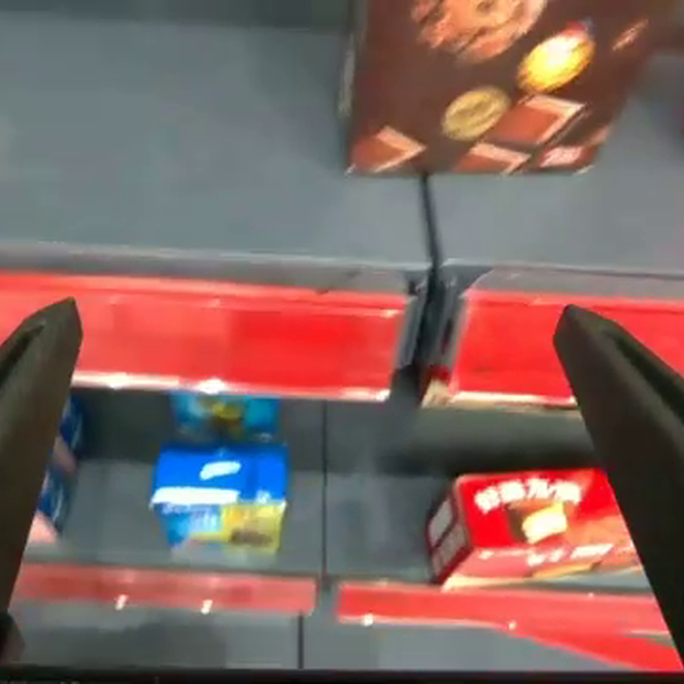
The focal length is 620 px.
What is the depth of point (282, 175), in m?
0.229
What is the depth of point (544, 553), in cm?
47.8
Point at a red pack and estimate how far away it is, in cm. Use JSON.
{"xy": [523, 525], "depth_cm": 46.9}
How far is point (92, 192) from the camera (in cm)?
22.2
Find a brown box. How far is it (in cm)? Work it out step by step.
Pixel: (491, 78)
Opposite edges: (346, 87), (629, 87)
Apparent size = 629 - 346 = 283 px
Real size ~ 9.2 cm
Depth = focal length * real size / apparent size = 620 * 9.2 / 283 = 20.2 cm
